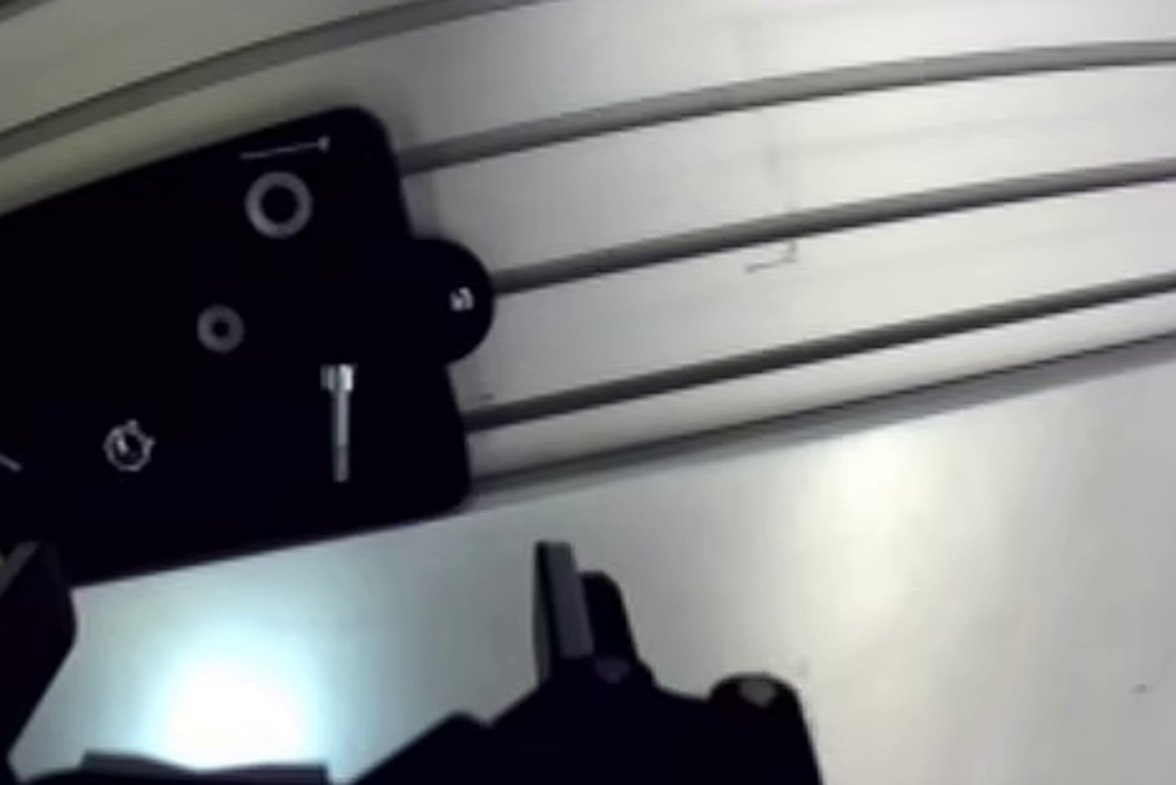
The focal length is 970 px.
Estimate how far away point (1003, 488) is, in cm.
36.3
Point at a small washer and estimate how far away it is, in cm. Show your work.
Pixel: (281, 228)
Opposite edges: (278, 172), (278, 238)
Size in the image = 238 − 172 = 66 px
Actual size ≈ 2.3 cm
Distance = focal length × actual size ÷ size in the image = 970 × 2.3 ÷ 66 = 33.8 cm
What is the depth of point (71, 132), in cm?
31.6
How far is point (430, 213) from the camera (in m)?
0.330
